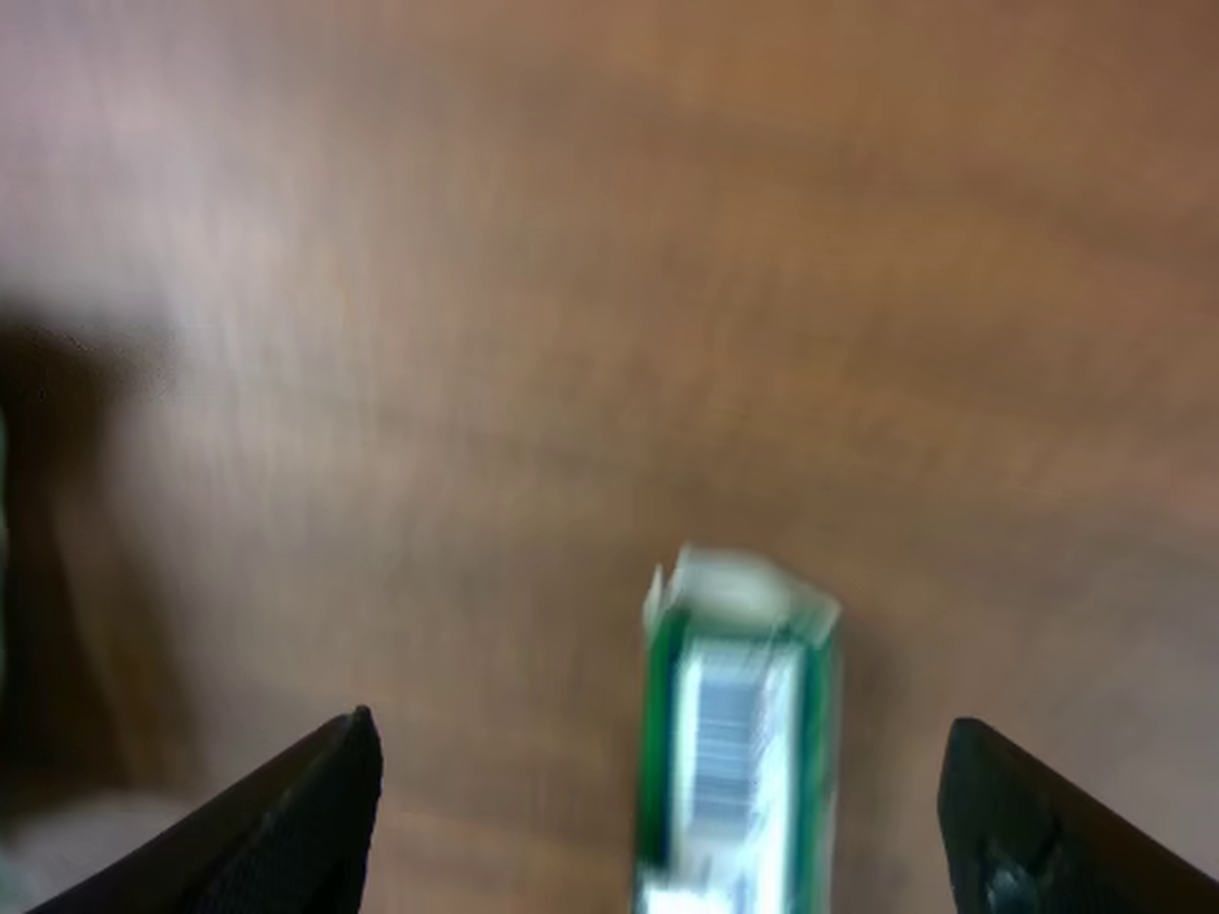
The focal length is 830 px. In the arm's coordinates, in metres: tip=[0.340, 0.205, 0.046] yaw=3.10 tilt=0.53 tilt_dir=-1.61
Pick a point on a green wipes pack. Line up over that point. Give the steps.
Green wipes pack: pixel (760, 808)
Spot straight below the gripper: (661, 685)
Gap right in the picture ≈ 0.017 m
Gap up in the picture ≈ -0.017 m
Picture right, in the arm's axes = (cos(yaw), sin(yaw)) = (cos(3.10), sin(3.10)) = (-0.999, 0.042)
Picture up, in the arm's axes = (-sin(yaw), cos(yaw)) = (-0.042, -0.999)
Move = gap right * picture right + gap up * picture up = 0.017 * (-0.999, 0.042) + (-0.017) * (-0.042, -0.999) = (-0.016, 0.018) m
Target = tip + move = (0.340, 0.205) + (-0.016, 0.018) = (0.324, 0.223) m
Length of the move = sqrt((-0.016)^2 + 0.018^2) = 0.024 m
Lined up to begin with (within 0.02 m)? 0.024 >= 0.02, so no
